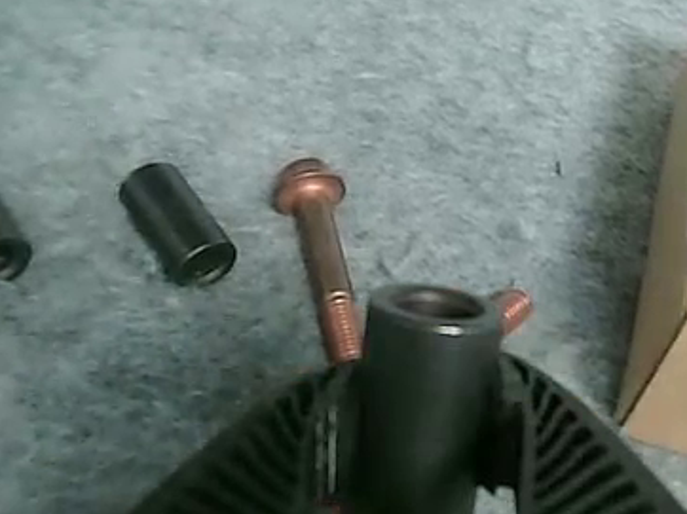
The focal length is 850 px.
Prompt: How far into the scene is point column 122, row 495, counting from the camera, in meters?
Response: around 0.198 m

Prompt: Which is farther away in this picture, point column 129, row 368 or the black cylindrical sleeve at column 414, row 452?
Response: point column 129, row 368

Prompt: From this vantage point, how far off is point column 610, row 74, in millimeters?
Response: around 309 mm

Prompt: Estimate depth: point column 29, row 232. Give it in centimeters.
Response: around 24.1 cm

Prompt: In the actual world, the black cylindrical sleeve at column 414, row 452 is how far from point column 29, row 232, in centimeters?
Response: around 15.9 cm

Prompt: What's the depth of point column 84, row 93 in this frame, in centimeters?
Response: around 27.7 cm

